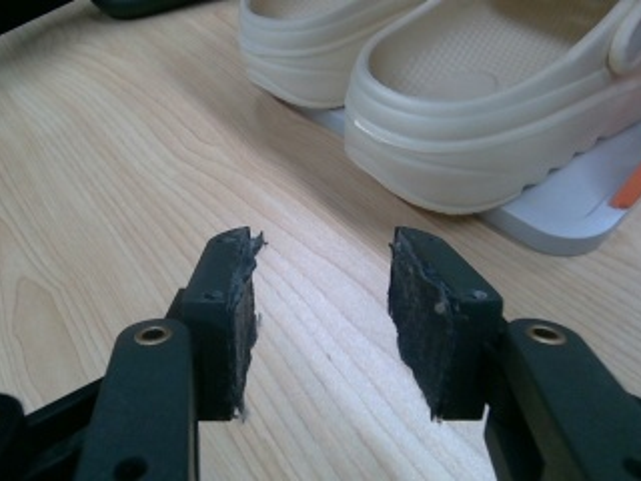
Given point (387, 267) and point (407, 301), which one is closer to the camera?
point (407, 301)

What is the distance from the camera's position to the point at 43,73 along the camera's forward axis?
346mm

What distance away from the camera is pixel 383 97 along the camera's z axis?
0.166 metres

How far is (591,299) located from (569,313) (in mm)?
11

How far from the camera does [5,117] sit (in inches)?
12.35

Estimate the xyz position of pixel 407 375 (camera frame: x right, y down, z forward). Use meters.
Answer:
(0.033, 0.051, 0.168)

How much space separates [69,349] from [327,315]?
0.389 ft

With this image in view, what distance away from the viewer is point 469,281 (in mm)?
79

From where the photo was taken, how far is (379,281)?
0.635ft

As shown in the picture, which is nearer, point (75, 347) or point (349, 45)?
point (75, 347)

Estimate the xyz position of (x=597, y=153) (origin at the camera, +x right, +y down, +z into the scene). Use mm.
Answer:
(127, -40, 209)

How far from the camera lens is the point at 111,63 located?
1.116 ft

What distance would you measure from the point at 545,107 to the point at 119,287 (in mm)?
199

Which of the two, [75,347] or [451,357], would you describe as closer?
[451,357]

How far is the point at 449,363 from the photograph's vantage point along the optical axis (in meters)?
0.077

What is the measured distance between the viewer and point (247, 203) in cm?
23.1

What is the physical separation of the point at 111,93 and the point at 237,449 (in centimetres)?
27.4
